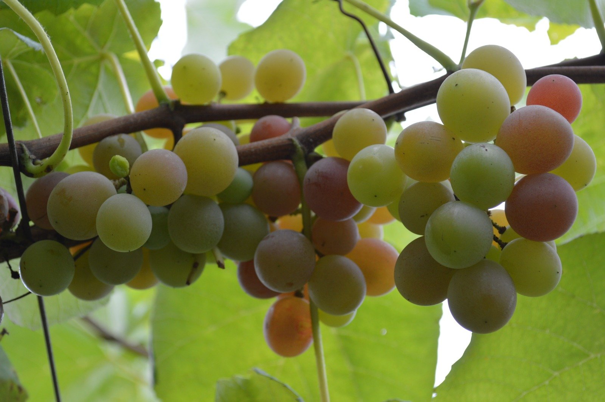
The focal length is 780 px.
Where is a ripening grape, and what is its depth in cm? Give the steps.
Pixel: (536, 139)
Edge pixels: (498, 134), (573, 144)
Span in pixels = √((573 − 498)² + (144 − 134)²) = 76 px
Actual span ≈ 1.9 cm
Depth = focal length × actual span / span in pixels = 780 × 1.9 / 76 = 19.5 cm
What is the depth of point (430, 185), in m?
0.209
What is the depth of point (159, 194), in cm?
20.5
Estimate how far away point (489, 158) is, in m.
0.189
